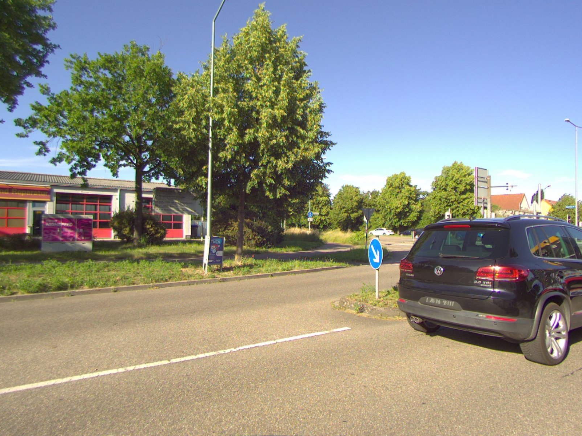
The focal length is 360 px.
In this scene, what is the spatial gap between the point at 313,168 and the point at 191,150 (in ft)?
14.5

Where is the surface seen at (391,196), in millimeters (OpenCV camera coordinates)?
(19050, -3968, 69220)

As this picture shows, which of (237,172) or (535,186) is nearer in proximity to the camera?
(237,172)

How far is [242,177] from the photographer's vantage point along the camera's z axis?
13572mm

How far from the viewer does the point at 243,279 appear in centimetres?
1077

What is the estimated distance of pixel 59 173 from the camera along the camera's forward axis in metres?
32.8

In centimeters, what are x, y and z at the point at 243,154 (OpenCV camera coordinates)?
(-171, -220, 1282)

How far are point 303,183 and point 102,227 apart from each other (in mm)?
21104

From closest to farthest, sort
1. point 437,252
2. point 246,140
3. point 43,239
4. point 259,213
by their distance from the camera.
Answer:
point 437,252, point 246,140, point 43,239, point 259,213

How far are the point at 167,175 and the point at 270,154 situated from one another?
9810mm

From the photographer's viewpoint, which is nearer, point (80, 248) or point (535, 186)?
point (80, 248)

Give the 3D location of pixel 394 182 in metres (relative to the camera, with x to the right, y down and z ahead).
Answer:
(19.81, -6.65, 70.01)

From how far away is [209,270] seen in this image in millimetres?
11188

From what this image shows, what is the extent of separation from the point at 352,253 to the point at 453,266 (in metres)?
15.7

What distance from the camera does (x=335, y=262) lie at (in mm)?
15503

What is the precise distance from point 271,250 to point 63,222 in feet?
35.4

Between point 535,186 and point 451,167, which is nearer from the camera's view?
point 535,186

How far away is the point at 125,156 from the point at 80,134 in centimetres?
243

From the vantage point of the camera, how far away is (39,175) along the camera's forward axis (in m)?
28.1

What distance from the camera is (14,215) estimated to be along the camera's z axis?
82.1 feet

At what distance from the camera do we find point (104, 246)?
16947mm

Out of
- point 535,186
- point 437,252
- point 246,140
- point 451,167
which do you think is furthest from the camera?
point 451,167

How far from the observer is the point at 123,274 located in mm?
9944
